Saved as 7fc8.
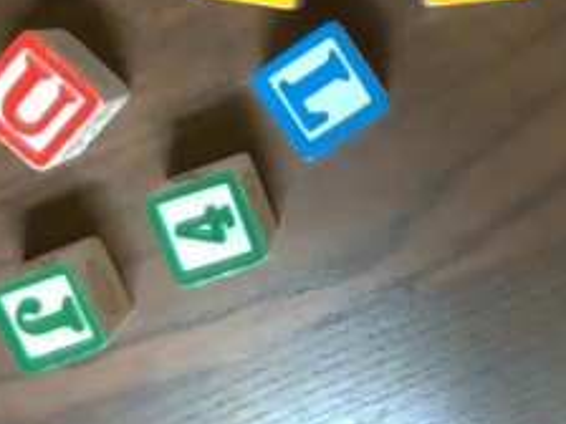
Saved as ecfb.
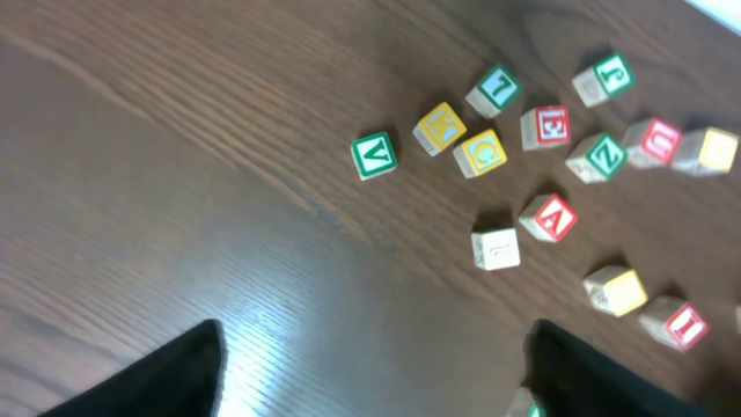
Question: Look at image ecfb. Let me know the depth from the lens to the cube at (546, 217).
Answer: 0.31 m

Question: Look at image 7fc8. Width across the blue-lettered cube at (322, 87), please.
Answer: 0.03 m

